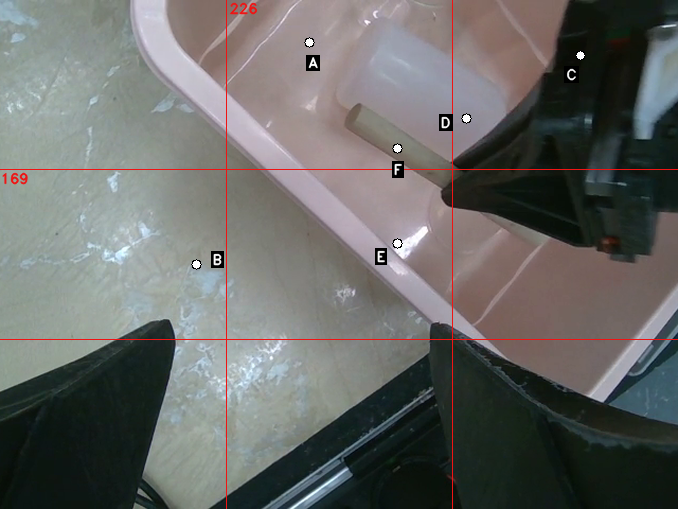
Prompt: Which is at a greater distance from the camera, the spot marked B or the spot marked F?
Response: Looks like the spot marked B.

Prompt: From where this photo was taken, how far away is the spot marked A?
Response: Estimated at 12.3 inches.

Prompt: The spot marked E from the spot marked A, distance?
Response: They're about 6.1 inches apart.

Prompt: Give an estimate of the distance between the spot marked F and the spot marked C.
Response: Somewhere around 3.9 inches.

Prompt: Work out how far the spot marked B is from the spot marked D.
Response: approx 8.2 inches

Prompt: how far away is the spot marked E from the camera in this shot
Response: Somewhere near 13.8 inches.

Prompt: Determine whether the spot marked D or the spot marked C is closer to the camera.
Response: Looks like the spot marked C.

